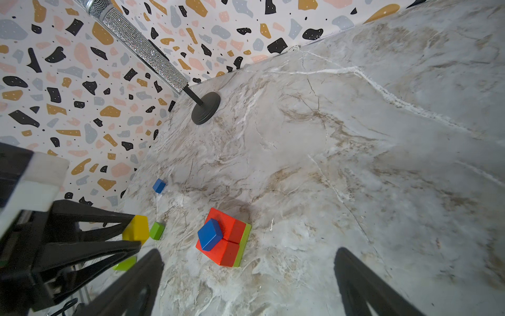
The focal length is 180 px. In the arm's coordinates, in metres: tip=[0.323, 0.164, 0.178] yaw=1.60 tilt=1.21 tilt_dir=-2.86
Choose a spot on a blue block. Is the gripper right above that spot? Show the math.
Blue block: at (209, 233)
Spot straight below the gripper: (325, 281)
Offset right in the image ≈ -0.130 m
Offset up in the image ≈ 0.057 m
Image right, in the arm's axes = (cos(yaw), sin(yaw)) = (cos(1.60), sin(1.60)) = (-0.029, 1.000)
Image up, in the arm's axes = (-sin(yaw), cos(yaw)) = (-1.000, -0.029)
Move = offset right × image right + offset up × image up = -0.130 × (-0.029, 1.000) + 0.057 × (-1.000, -0.029) = (-0.053, -0.132) m
New position = tip + move = (0.323, 0.164) + (-0.053, -0.132) = (0.270, 0.032) m
Distance to move = √((-0.053)² + (-0.132)²) = 0.142 m
Lined up (within 0.02 m)? 0.142 ≥ 0.02, so no
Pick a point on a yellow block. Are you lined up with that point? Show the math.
Yellow block: at (135, 233)
Spot straight below the gripper: (325, 281)
Offset right in the image ≈ -0.164 m
Offset up in the image ≈ 0.043 m
Image right, in the arm's axes = (cos(yaw), sin(yaw)) = (cos(1.60), sin(1.60)) = (-0.029, 1.000)
Image up, in the arm's axes = (-sin(yaw), cos(yaw)) = (-1.000, -0.029)
Move = offset right × image right + offset up × image up = -0.164 × (-0.029, 1.000) + 0.043 × (-1.000, -0.029) = (-0.038, -0.165) m
New position = tip + move = (0.323, 0.164) + (-0.038, -0.165) = (0.285, -0.001) m
Distance to move = √((-0.038)² + (-0.165)²) = 0.169 m
Lined up (within 0.02 m)? 0.169 ≥ 0.02, so no
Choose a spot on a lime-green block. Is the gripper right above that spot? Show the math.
Lime-green block: at (158, 227)
Spot straight below the gripper: (325, 281)
Offset right in the image ≈ -0.340 m
Offset up in the image ≈ 0.114 m
Image right, in the arm's axes = (cos(yaw), sin(yaw)) = (cos(1.60), sin(1.60)) = (-0.029, 1.000)
Image up, in the arm's axes = (-sin(yaw), cos(yaw)) = (-1.000, -0.029)
Move = offset right × image right + offset up × image up = -0.340 × (-0.029, 1.000) + 0.114 × (-1.000, -0.029) = (-0.104, -0.343) m
New position = tip + move = (0.323, 0.164) + (-0.104, -0.343) = (0.219, -0.179) m
Distance to move = √((-0.104)² + (-0.343)²) = 0.358 m
Lined up (within 0.02 m)? 0.358 ≥ 0.02, so no
